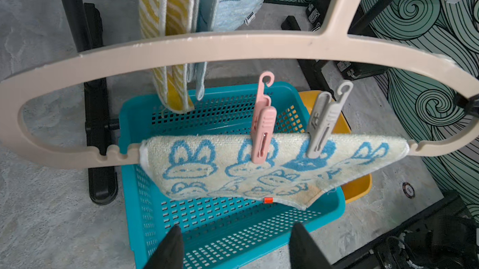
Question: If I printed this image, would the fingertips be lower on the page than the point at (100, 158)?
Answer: Yes.

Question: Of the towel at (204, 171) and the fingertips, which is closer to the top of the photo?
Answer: The towel at (204, 171).

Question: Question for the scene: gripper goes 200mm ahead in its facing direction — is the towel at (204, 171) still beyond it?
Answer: No.

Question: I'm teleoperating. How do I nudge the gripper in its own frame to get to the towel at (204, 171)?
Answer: Left: 29mm, down: 61mm, forward: 98mm.

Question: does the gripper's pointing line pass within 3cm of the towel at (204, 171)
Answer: No.

